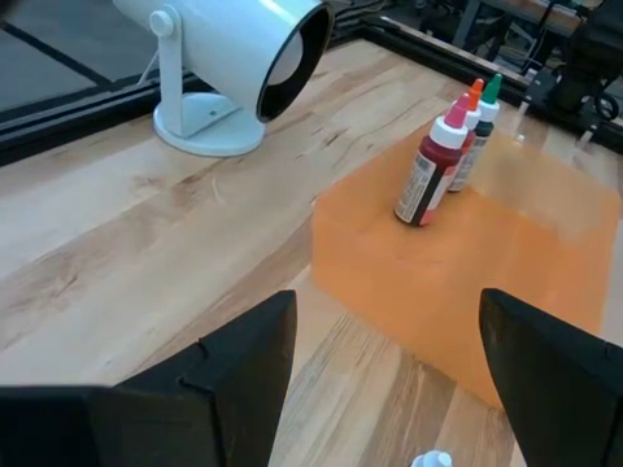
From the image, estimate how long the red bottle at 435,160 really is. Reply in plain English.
In real life, the red bottle at 435,160 is about 12.0cm long.
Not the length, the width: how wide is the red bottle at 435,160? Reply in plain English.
The span of the red bottle at 435,160 from edge to edge is 3.4cm.
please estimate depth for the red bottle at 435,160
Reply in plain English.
The red bottle at 435,160 lies at roughly 34.6cm from the camera.
